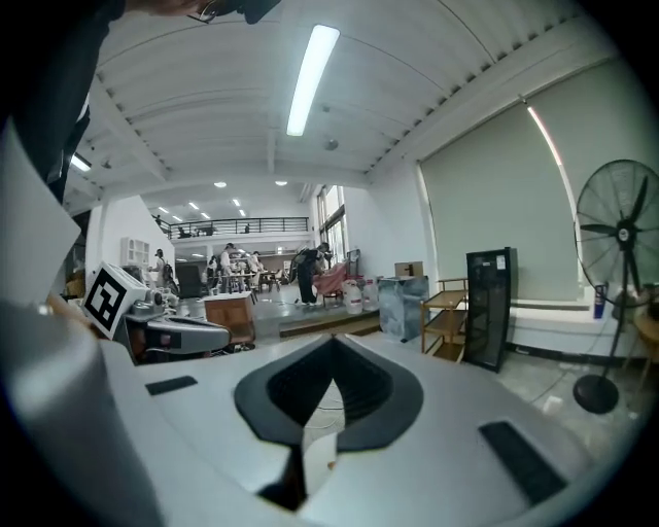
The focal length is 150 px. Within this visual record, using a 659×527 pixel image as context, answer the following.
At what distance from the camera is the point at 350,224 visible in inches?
150.59

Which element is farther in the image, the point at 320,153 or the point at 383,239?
the point at 383,239

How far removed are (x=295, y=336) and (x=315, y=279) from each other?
1190mm

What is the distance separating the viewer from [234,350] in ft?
5.041

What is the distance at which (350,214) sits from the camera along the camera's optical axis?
3.795m

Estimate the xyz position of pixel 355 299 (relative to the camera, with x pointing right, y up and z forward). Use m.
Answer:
(0.346, -0.637, 2.534)

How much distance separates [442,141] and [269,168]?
2.505 meters

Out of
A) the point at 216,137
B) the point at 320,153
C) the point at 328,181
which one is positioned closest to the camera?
the point at 216,137

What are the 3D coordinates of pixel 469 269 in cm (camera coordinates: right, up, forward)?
(115.2, -7.2, 109.4)

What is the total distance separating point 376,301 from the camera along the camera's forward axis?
8.824ft

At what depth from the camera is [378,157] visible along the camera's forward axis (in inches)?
94.99

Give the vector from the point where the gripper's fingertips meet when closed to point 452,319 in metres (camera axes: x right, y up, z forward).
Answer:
(0.835, -0.362, 0.799)

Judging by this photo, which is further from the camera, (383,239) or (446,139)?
(383,239)

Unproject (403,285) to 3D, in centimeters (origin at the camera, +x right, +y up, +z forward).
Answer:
(80.5, -29.4, 174.2)

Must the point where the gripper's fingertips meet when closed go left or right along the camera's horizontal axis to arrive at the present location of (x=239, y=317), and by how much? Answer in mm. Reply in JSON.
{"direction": "left", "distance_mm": 1248}

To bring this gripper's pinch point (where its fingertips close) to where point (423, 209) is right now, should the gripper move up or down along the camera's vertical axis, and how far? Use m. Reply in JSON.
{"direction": "up", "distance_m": 0.781}

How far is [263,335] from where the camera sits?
217.0 centimetres

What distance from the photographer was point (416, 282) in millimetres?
1826

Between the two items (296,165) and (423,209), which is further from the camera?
(296,165)

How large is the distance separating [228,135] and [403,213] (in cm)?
274.5

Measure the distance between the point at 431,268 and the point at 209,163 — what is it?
3.705 meters

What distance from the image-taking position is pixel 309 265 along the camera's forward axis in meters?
2.891

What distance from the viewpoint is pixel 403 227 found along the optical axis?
2308 mm

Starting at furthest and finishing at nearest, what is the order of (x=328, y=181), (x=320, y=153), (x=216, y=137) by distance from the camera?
(x=328, y=181) → (x=320, y=153) → (x=216, y=137)

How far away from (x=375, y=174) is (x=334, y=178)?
801mm

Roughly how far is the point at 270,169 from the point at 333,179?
3.625 ft

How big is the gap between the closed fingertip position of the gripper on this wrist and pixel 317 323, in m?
2.299
